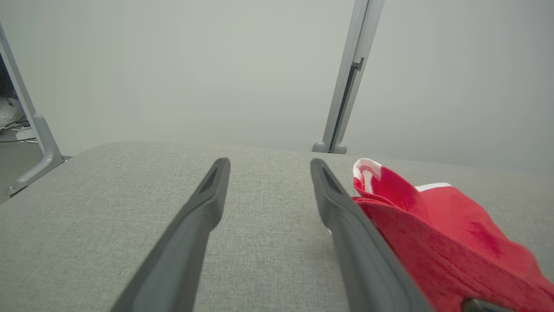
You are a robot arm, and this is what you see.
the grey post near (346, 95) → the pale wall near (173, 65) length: 502 mm
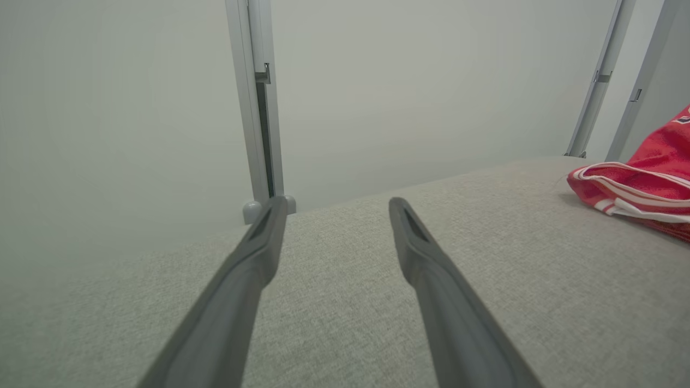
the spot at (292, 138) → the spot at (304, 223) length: 292 mm
